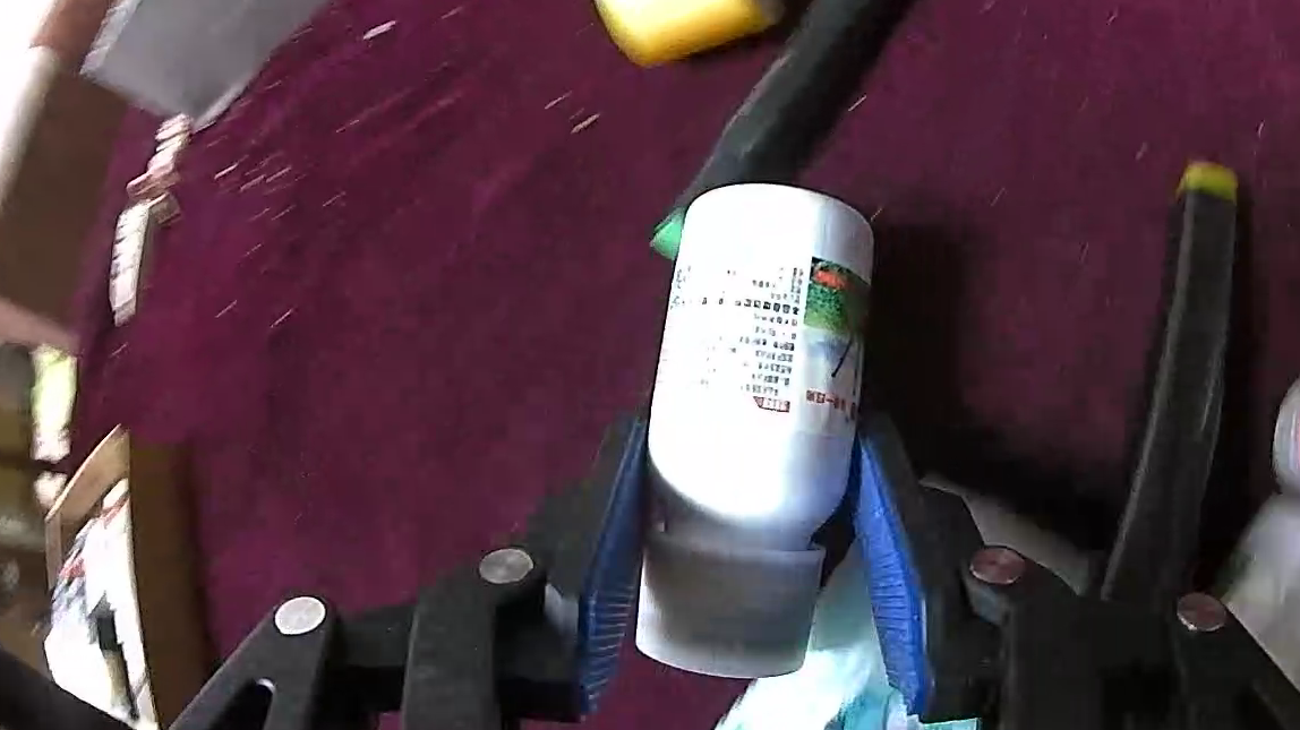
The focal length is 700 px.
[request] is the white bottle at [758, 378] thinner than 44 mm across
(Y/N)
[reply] Y
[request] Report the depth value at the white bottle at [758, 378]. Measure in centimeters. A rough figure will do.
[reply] 10
